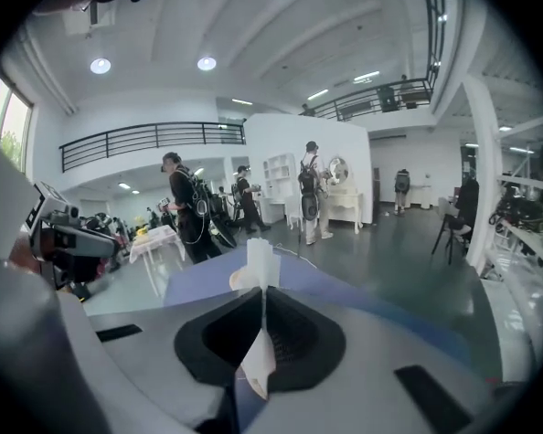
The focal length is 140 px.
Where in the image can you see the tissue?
[260, 260]

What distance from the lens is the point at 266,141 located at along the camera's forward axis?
12.680 feet

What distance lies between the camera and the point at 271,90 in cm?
510.4

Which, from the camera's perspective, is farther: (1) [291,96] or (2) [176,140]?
(1) [291,96]

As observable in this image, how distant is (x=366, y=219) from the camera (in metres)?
2.743

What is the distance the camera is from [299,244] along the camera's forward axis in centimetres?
254.6

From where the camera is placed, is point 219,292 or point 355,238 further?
point 355,238

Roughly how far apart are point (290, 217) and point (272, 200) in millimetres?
797

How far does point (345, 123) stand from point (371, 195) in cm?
162.1

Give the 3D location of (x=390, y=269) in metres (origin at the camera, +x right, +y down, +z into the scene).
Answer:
(1.531, 0.670, 1.394)

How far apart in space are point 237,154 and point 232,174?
28.46 inches

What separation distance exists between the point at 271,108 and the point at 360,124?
4.185 metres

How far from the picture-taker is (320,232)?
285.5cm

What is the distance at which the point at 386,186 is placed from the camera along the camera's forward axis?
150.97 inches

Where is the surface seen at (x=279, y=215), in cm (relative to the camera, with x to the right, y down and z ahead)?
(24.0, -5.4, 424.1)

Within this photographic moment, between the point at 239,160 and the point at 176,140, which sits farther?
the point at 239,160

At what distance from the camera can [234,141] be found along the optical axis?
183.44 inches

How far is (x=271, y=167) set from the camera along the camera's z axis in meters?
3.902
